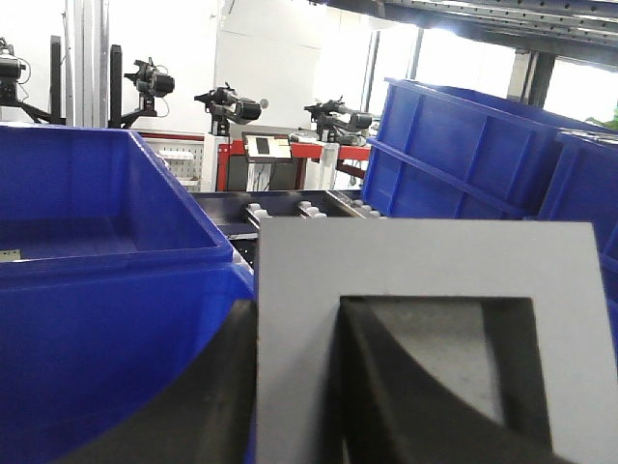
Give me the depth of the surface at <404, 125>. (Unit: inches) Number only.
46.4
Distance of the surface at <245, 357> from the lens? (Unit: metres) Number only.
0.093
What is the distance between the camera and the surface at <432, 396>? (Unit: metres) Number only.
0.074
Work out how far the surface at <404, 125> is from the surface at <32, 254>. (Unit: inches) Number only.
33.4
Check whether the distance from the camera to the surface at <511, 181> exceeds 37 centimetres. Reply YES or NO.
YES
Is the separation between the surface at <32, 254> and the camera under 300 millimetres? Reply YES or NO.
NO
